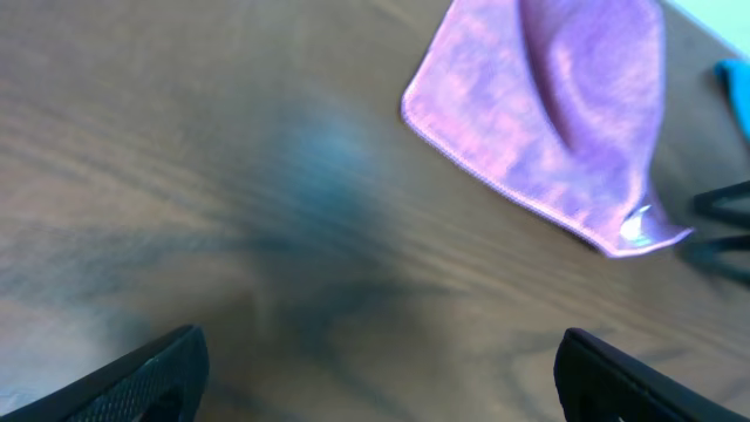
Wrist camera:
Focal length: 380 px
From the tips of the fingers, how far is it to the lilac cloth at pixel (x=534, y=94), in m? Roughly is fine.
0.28

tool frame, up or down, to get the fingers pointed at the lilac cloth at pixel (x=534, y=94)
up

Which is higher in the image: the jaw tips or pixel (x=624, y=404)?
the jaw tips

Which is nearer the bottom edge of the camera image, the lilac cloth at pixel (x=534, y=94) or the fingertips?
the fingertips

